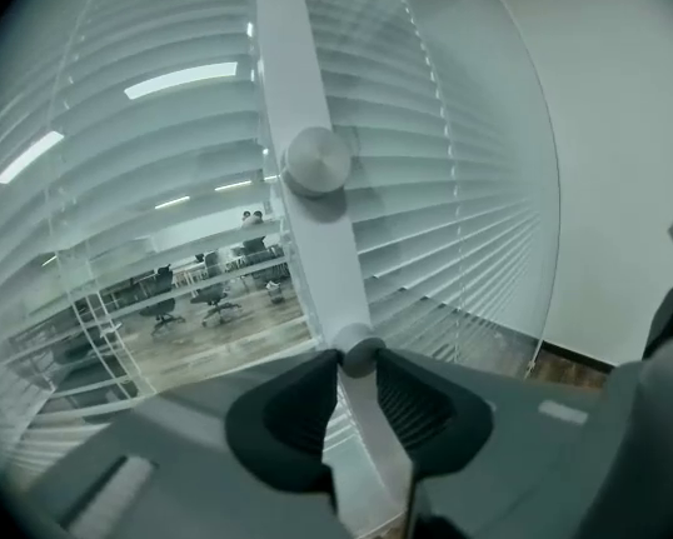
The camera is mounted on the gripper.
[request] Is pixel (462,199) less than 10 inches away from where the picture was taken?
[reply] Yes
[request] dist pixel (462,199) to the small round knob @ (360,353)? Give it in inches. Digits only.
[reply] 7.5
[request] What's the z-distance of the small round knob @ (360,353) from the camera? Give it in inches. Digits only.
[reply] 4.1
[request] Distance of the bigger round knob @ (319,161) from the lens? Give it in inches. Digits only.
[reply] 2.7
[request] Please identify which of pixel (382,109) and pixel (417,392) is nearest the camera.
[reply] pixel (417,392)
[request] What's the distance between pixel (323,270) and the bigger round knob @ (319,161)? Give it in inches. Digits only.
[reply] 2.0
